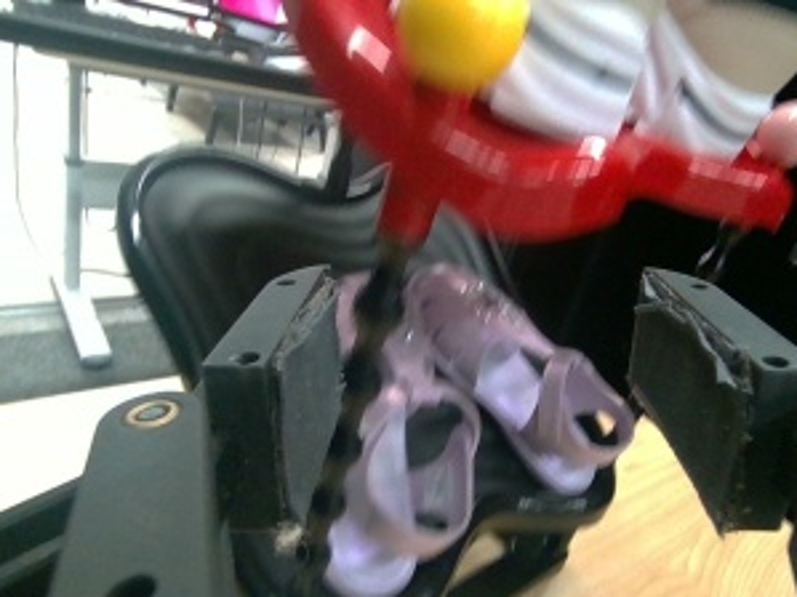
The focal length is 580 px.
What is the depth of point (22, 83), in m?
1.45
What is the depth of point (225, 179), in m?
0.36
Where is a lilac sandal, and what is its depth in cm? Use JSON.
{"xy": [550, 393], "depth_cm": 35.0}
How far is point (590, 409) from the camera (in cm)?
37.7
